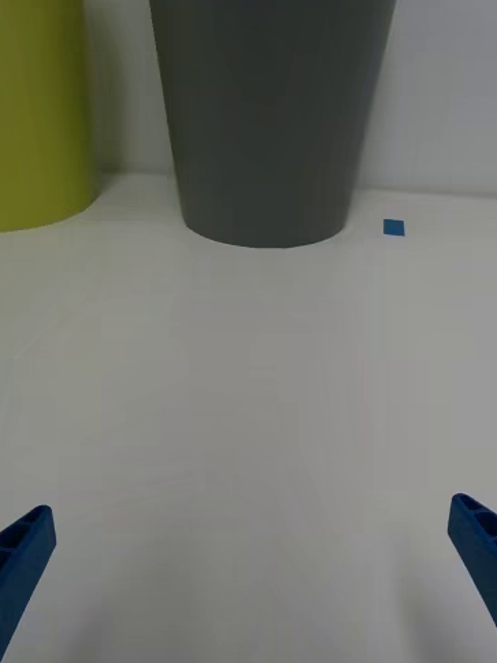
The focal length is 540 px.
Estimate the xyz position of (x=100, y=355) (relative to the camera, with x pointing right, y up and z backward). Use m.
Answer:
(-0.090, -0.015, -0.328)

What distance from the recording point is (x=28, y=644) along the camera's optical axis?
0.592ft

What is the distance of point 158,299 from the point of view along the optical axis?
0.386 metres

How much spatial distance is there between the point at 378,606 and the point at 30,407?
0.653 ft

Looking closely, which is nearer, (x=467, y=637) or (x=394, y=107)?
(x=467, y=637)

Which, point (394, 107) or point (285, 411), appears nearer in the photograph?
point (285, 411)

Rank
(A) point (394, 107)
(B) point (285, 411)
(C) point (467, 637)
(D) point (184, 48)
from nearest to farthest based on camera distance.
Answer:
(C) point (467, 637) → (B) point (285, 411) → (D) point (184, 48) → (A) point (394, 107)

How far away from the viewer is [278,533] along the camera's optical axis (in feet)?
0.726

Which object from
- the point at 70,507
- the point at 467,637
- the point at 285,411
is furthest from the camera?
the point at 285,411

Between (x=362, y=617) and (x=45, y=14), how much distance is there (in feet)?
1.502

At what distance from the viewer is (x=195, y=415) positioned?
28.3cm

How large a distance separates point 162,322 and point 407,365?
160 millimetres

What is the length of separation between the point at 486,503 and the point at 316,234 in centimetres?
28.9

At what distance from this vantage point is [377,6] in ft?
1.248

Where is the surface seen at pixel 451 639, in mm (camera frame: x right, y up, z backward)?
(73, -110, -184)

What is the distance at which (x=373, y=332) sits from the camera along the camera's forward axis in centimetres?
35.4

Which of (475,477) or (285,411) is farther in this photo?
(285,411)

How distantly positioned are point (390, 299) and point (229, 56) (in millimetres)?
203

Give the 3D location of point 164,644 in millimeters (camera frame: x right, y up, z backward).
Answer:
(-29, -110, -182)

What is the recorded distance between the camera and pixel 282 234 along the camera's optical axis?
1.500 ft

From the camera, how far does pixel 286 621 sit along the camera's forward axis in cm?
18.9

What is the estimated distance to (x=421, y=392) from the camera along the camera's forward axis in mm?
302

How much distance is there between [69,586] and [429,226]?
440 millimetres
